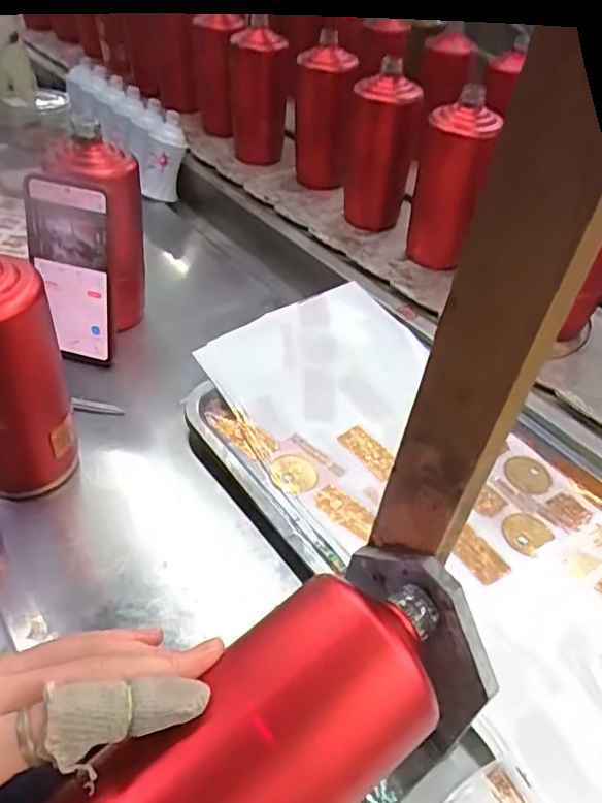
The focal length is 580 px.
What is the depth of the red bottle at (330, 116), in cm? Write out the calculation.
Edges: (330, 25), (319, 190)
Real span ≈ 24.4 cm
Span in the image = √((330 - 319)² + (190 - 25)²) = 165 px
Distance = focal length · real span / span in the image = 580 · 24.4 / 165 = 85.8 cm
